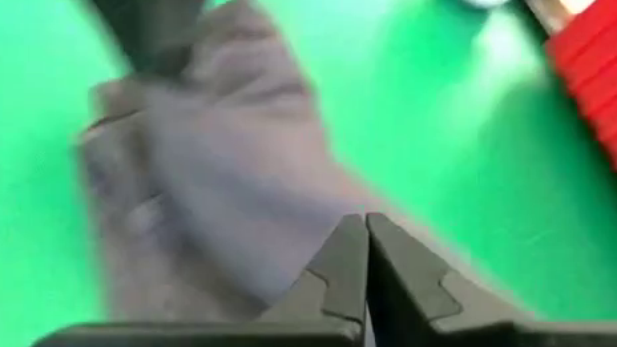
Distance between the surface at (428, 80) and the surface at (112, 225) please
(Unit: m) 0.319 m
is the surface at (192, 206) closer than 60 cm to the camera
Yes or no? Yes.
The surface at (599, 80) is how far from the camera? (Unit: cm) Somewhere near 41.8 cm.
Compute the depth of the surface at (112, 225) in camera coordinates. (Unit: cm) Maybe 24.8 cm.
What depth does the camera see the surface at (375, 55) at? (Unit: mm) Its depth is about 419 mm.
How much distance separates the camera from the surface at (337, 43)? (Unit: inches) Somewhere near 16.1 in.
